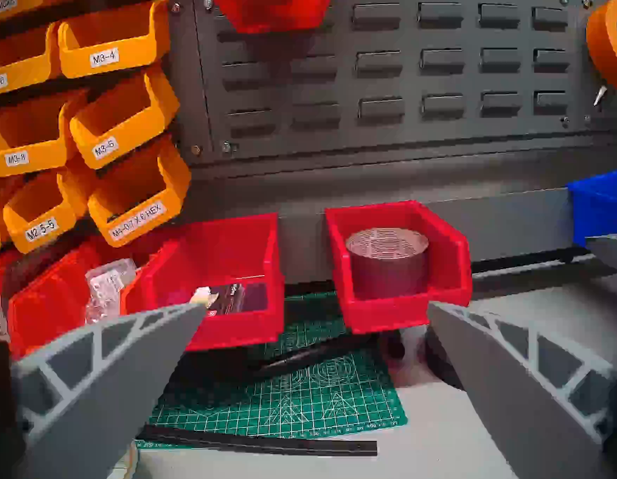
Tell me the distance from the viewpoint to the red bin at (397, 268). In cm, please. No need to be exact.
30cm
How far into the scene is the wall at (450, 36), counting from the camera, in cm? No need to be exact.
34cm
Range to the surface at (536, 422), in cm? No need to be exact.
6cm
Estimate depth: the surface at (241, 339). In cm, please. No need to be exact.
27cm
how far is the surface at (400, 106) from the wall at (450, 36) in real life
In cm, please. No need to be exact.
10cm
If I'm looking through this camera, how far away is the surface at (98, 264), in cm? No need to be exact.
34cm
